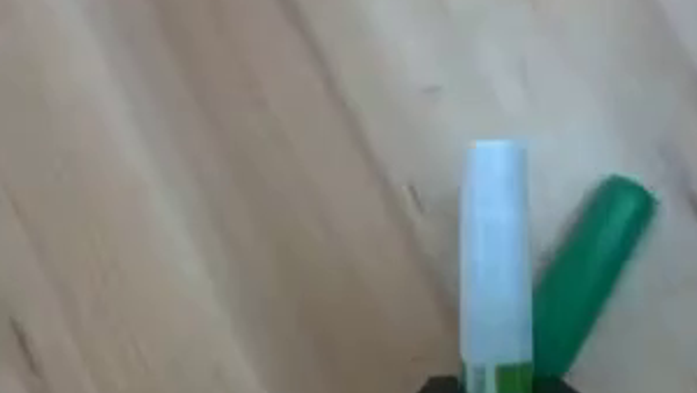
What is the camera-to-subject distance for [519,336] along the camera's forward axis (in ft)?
0.330

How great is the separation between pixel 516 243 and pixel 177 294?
0.057m

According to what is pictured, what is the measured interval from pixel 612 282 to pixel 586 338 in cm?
1.0

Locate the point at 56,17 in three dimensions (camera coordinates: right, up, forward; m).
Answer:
(-0.050, 0.030, 0.139)

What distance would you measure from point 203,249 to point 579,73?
6.9cm

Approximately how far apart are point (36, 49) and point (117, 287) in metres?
0.044

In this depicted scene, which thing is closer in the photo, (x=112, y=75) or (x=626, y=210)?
(x=626, y=210)

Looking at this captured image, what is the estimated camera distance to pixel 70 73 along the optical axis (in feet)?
0.449

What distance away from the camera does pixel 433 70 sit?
12.7 centimetres

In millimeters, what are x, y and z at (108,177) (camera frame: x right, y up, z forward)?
(-40, 3, 133)

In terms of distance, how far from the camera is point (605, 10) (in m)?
0.125

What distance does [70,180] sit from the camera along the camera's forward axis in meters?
0.134

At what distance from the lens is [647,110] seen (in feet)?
0.396

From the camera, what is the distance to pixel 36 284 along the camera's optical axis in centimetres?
13.2

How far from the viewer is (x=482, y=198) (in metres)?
0.111

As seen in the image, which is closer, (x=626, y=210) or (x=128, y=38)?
(x=626, y=210)

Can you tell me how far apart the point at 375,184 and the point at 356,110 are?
13 millimetres

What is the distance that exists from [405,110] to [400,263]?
1.00 inches

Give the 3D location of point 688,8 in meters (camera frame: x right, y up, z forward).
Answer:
(0.056, 0.031, 0.122)

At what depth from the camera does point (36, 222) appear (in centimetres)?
13.4
